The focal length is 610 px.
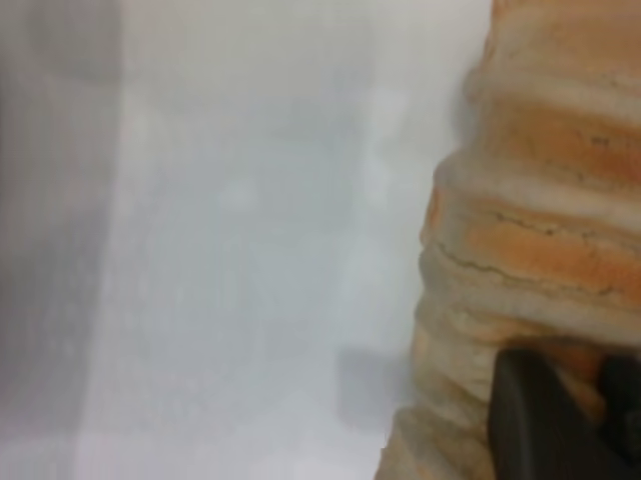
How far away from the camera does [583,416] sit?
0.328 feet

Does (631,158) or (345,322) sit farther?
(345,322)

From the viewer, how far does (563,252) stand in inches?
4.44

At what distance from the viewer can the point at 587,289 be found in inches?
4.48

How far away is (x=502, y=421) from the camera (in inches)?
4.48

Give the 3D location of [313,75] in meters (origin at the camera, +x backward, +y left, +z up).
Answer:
(-0.160, 0.000, 0.044)

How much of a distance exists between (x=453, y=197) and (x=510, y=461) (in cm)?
5.0

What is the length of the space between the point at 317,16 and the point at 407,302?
0.257ft

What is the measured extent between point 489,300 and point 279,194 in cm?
7.0

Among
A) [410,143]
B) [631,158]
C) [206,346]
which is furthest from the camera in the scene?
[206,346]

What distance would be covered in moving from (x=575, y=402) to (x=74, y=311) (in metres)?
0.142

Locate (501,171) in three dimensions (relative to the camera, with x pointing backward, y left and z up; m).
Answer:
(-0.115, -0.035, 0.014)

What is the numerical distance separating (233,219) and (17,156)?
0.068 metres

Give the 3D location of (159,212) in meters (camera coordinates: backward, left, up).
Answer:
(-0.174, 0.044, 0.009)

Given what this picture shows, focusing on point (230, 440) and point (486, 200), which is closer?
point (486, 200)

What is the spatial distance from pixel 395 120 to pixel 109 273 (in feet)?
0.307

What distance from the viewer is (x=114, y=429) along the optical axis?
0.620 ft

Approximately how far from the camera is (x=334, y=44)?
15.7cm

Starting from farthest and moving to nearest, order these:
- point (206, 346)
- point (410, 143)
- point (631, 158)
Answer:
point (206, 346) > point (410, 143) > point (631, 158)

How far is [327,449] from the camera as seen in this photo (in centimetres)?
17.6

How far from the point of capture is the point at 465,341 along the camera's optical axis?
0.392 ft

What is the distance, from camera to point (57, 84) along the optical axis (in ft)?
0.571

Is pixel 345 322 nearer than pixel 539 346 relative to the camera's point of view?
No
